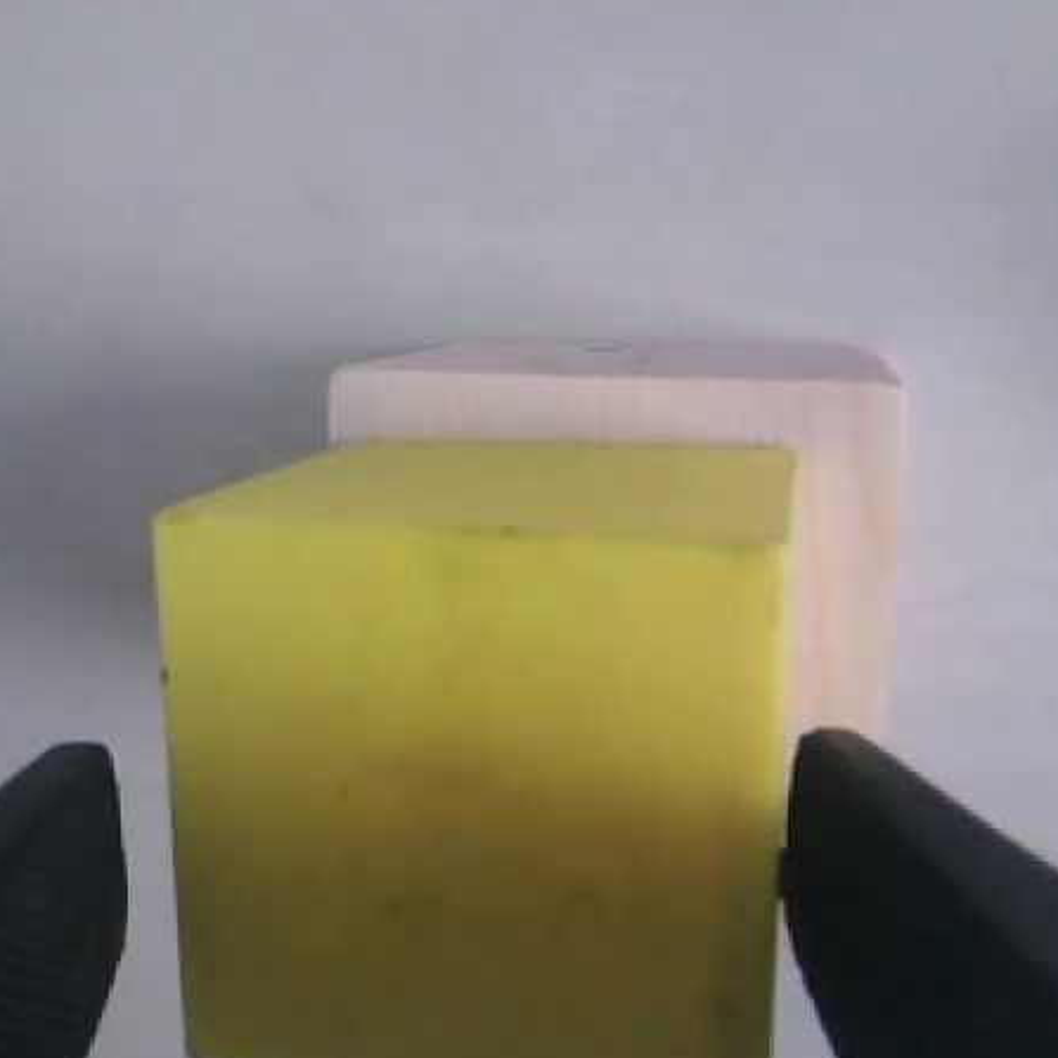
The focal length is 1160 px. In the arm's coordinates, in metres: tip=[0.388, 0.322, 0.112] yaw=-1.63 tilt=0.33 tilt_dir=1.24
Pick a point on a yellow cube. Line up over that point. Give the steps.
Yellow cube: pixel (476, 779)
Going straight down, the gripper lands at: (453, 828)
Gap right in the image ~ 0.004 m
Gap up in the image ~ 0.011 m
Image right, in the arm's axes = (cos(yaw), sin(yaw)) = (cos(-1.63), sin(-1.63)) = (-0.059, -0.998)
Image up, in the arm's axes = (-sin(yaw), cos(yaw)) = (0.998, -0.059)
Move = gap right * image right + gap up * image up = 0.004 * (-0.059, -0.998) + 0.011 * (0.998, -0.059) = (0.011, -0.005) m
Goal = tip + move = (0.388, 0.322) + (0.011, -0.005) = (0.399, 0.317) m
Distance to move = sqrt(0.011**2 + (-0.005)**2) = 0.012 m
Already lined up (within 0.02 m)? 0.012 < 0.02, so yes
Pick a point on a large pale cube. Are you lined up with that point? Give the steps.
Large pale cube: pixel (701, 436)
Going straight down, the gripper lands at: (453, 828)
Gap right in the image ~ 0.018 m
Gap up in the image ~ 0.032 m
Image right, in the arm's axes = (cos(yaw), sin(yaw)) = (cos(-1.63), sin(-1.63)) = (-0.059, -0.998)
Image up, in the arm's axes = (-sin(yaw), cos(yaw)) = (0.998, -0.059)
Move = gap right * image right + gap up * image up = 0.018 * (-0.059, -0.998) + 0.032 * (0.998, -0.059) = (0.031, -0.020) m
Goal = tip + move = (0.388, 0.322) + (0.031, -0.020) = (0.419, 0.302) m
Distance to move = sqrt(0.031**2 + (-0.020)**2) = 0.037 m
Lined up (within 0.02 m)? 0.037 >= 0.02, so no
